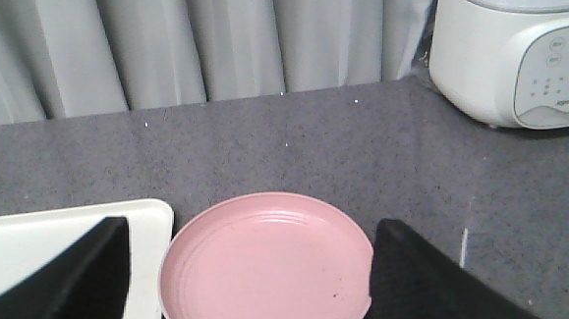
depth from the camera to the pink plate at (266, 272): 46.6 cm.
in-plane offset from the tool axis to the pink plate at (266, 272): 1.5 cm to the right and 22.2 cm down.
